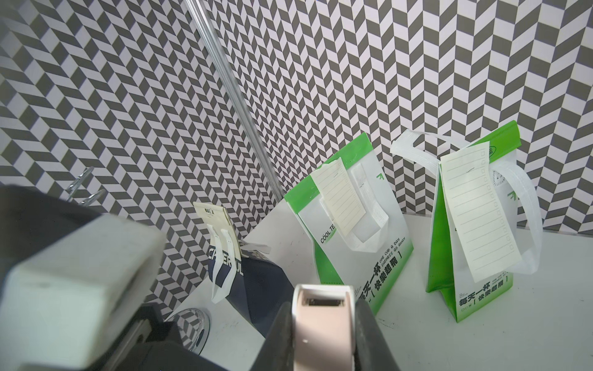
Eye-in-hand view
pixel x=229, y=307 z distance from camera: 48.2 cm
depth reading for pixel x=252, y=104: 66.0 cm
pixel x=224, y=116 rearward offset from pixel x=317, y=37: 21.1 cm
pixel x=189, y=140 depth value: 57.9 cm
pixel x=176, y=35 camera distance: 53.4 cm
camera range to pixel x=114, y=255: 6.1 cm
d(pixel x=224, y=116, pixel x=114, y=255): 67.8 cm
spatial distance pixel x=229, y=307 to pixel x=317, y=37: 59.7 cm
